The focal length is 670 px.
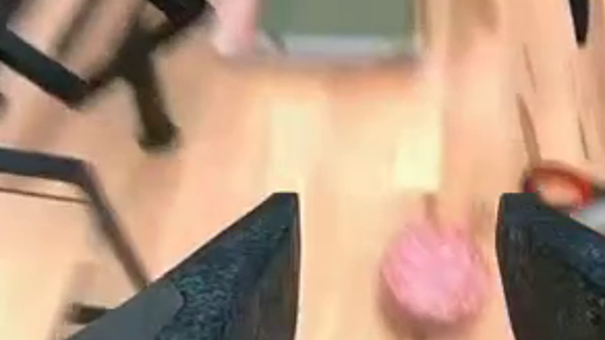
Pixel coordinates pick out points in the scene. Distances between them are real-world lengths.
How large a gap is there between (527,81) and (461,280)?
202mm

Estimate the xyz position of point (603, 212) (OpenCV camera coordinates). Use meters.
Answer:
(0.202, 0.029, 0.442)

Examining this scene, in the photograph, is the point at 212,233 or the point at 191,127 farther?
the point at 191,127

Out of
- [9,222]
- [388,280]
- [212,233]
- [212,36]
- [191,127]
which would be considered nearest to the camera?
[9,222]

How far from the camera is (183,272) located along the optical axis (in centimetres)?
7.8

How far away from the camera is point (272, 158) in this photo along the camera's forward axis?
48.2cm

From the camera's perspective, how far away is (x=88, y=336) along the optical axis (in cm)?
6.5

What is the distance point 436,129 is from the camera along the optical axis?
0.49m

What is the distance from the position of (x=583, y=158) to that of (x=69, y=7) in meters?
0.43

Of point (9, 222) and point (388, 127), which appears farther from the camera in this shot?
point (388, 127)

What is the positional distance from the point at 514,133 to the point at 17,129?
36.5cm

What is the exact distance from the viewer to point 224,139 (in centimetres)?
49.1

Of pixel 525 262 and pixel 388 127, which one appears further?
pixel 388 127

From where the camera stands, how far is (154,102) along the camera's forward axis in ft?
1.50

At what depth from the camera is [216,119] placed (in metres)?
0.50

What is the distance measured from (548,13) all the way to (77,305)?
44.5 centimetres

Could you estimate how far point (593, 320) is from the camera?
74mm

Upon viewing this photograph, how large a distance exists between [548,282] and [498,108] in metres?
0.43

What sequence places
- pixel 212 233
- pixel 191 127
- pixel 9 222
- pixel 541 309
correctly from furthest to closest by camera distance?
1. pixel 191 127
2. pixel 212 233
3. pixel 9 222
4. pixel 541 309

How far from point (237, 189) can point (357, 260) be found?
9.7cm

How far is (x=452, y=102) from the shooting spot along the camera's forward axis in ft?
1.65

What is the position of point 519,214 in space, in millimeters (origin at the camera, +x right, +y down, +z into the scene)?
(32, 6, 97)

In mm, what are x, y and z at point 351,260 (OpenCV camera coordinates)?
(32, 57, 439)
